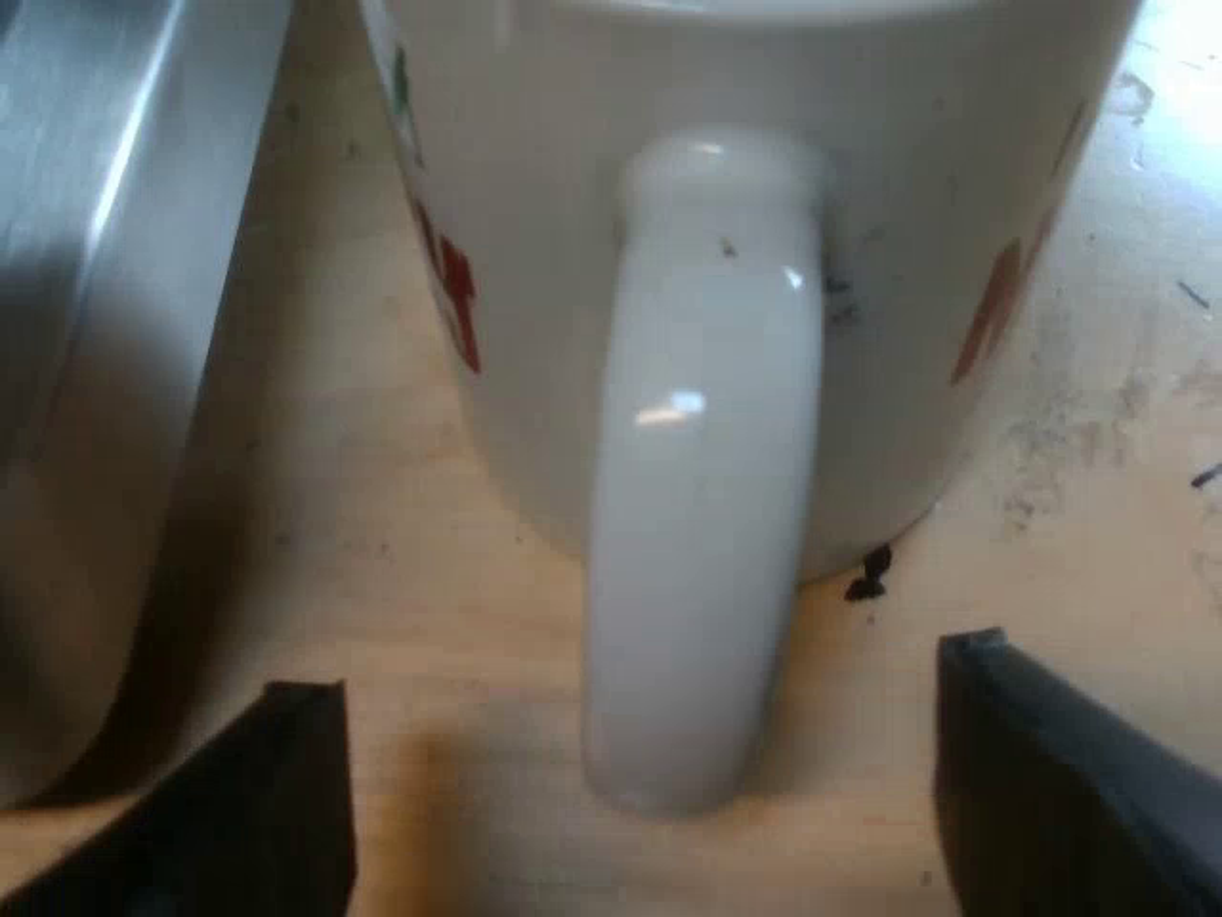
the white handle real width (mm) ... 16
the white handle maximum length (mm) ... 60
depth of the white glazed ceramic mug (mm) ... 97
